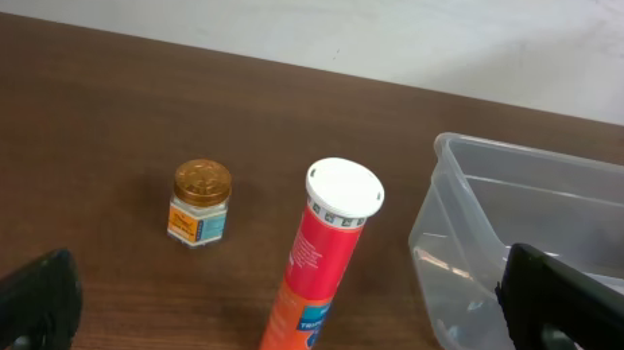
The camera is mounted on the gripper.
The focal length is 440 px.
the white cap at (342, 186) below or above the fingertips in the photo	Above
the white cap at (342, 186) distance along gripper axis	8.1 cm
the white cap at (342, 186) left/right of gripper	Right
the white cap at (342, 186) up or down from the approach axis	Down
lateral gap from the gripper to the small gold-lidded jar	Left: 6.3 cm
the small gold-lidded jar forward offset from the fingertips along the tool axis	18.1 cm
